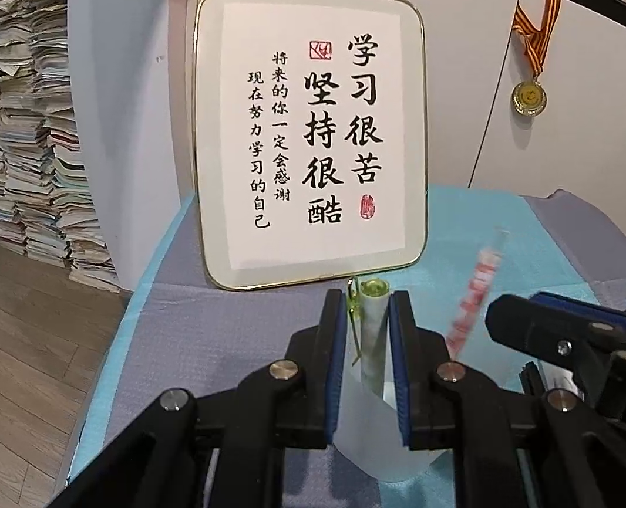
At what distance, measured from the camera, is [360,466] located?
6.97 inches

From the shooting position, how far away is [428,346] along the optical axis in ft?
0.296

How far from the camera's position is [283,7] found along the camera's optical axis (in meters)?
0.228

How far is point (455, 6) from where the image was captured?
41.7 cm

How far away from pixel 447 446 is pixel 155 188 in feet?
2.174

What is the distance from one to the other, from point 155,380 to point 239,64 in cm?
22.7

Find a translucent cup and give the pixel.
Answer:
[380,438]

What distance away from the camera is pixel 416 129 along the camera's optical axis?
28.0 centimetres

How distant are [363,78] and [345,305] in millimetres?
214

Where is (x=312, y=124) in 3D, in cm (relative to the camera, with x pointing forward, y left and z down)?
(26.0, 0.2, -9.7)

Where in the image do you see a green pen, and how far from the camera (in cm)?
[374, 332], 11.6 cm

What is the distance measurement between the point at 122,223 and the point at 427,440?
764 millimetres

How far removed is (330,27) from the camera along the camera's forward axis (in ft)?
0.789

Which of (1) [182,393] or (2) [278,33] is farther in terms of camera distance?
(2) [278,33]

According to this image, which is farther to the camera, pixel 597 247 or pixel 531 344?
pixel 597 247

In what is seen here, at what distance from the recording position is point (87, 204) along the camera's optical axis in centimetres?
77.6

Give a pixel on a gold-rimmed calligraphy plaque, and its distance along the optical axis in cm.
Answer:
(312, 139), 26.3 cm

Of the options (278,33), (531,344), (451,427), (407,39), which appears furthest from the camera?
(407,39)

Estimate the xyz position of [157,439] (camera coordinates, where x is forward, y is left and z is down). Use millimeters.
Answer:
(62, 33, 38)

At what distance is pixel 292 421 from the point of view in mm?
73
